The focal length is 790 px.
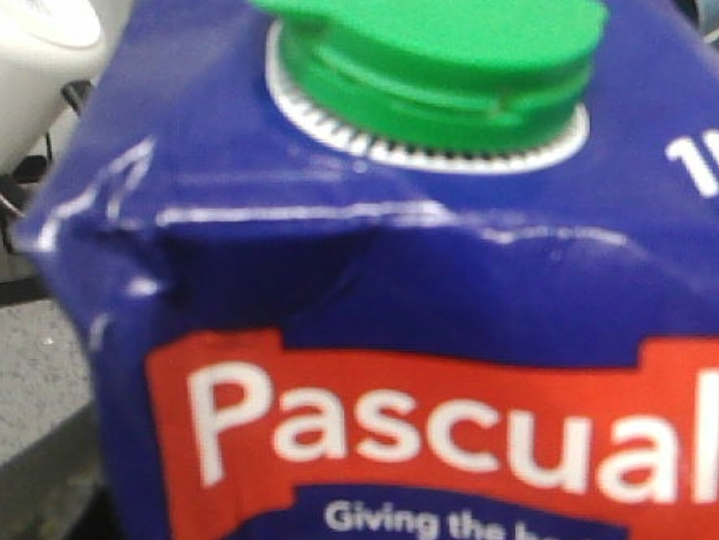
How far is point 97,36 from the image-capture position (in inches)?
12.98

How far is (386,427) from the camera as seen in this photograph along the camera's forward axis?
0.213ft

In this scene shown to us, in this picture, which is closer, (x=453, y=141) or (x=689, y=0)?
(x=453, y=141)

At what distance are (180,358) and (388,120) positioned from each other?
24mm

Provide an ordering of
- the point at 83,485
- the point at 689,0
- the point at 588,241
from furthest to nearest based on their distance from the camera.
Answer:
the point at 689,0 > the point at 83,485 > the point at 588,241

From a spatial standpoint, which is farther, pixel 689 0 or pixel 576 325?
pixel 689 0

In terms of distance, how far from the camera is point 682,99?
67 millimetres

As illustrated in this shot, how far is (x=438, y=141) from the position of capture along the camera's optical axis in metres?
0.061

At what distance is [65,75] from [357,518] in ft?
0.928

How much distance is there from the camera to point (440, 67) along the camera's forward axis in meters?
0.057

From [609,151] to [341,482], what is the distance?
35mm

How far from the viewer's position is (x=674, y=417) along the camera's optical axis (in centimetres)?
6.2

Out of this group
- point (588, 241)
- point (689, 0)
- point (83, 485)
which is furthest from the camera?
point (689, 0)

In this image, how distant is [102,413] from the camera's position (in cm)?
6.5

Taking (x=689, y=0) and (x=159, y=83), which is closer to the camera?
(x=159, y=83)

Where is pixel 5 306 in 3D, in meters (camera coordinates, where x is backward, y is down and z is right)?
(-0.378, 0.016, -0.160)

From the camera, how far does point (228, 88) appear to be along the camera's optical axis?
0.068 m

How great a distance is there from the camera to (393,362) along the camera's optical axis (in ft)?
0.203

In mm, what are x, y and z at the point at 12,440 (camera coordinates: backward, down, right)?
(-309, 62, -127)

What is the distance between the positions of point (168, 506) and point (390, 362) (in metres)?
0.024

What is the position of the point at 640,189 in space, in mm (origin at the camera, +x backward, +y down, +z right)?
(-59, -6, 21)

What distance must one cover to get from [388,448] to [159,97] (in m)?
0.035

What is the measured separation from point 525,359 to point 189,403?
1.04 inches
